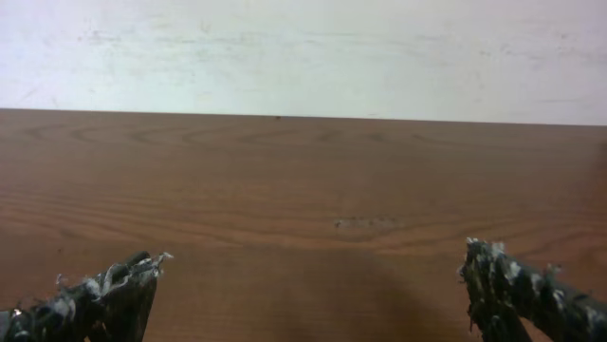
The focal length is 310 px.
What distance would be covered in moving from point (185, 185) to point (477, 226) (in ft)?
1.205

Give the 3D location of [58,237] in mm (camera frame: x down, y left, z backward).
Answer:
(74, 264, -332)

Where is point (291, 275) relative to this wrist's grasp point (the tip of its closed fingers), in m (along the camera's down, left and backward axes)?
(0.067, 0.009, -0.198)

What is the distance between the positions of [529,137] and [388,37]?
31.2 centimetres

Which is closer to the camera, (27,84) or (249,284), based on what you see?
(249,284)

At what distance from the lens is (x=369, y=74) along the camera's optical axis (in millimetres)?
560

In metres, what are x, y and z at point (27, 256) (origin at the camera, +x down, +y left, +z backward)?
(0.088, 0.276, -0.307)

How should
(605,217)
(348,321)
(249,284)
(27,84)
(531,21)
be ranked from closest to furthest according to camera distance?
(348,321) → (249,284) → (605,217) → (531,21) → (27,84)

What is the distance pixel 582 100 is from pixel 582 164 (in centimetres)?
16.9

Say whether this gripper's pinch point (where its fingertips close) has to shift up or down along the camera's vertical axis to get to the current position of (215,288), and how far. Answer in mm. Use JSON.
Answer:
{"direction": "down", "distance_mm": 74}

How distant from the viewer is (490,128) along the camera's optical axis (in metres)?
0.578

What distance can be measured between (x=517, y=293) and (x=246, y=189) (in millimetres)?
358

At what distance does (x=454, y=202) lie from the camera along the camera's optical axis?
389mm

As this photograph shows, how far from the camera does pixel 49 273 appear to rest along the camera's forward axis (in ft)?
0.955

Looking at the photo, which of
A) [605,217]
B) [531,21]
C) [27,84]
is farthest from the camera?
[27,84]

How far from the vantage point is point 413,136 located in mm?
548

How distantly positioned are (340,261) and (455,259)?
118 millimetres

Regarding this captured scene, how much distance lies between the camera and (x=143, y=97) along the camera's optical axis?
0.608 metres

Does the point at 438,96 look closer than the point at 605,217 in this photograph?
No

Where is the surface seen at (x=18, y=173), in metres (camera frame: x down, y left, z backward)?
(0.006, 0.402, -0.434)

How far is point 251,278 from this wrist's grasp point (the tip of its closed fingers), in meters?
0.211

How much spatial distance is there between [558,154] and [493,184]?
0.177 meters

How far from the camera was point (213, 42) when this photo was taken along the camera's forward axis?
0.549m

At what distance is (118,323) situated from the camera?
8.2cm

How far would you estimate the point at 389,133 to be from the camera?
55.4 cm

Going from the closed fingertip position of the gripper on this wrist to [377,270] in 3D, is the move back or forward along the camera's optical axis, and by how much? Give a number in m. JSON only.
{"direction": "forward", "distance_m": 0.205}

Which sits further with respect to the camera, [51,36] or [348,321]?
[51,36]
